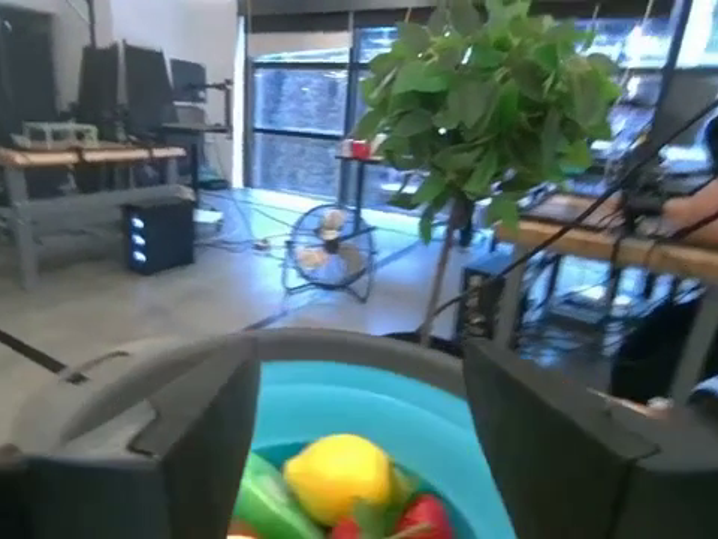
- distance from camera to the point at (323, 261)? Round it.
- 312 centimeters.
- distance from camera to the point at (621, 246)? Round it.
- 153 centimeters.
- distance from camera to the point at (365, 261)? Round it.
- 312 centimeters.
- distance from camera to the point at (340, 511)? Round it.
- 21 centimeters.
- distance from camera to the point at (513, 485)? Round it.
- 9 centimeters.
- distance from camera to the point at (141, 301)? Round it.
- 286 centimeters.
